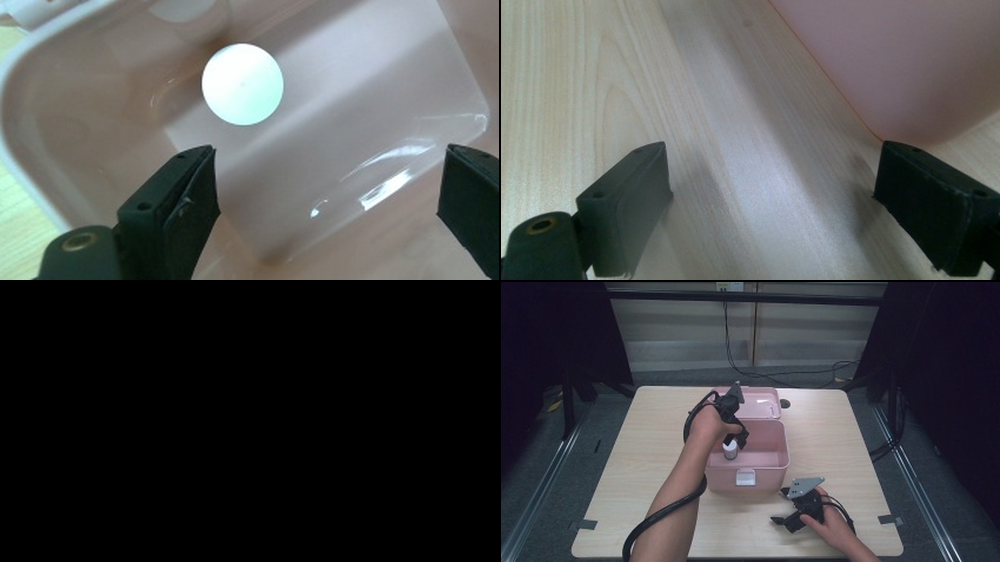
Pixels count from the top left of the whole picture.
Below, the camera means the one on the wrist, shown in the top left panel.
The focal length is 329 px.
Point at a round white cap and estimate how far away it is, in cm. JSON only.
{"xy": [243, 83], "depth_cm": 15.9}
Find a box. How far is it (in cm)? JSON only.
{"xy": [370, 151], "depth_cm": 23.2}
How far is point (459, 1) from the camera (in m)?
0.214
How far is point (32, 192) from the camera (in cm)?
8.6
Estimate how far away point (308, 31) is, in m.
0.215
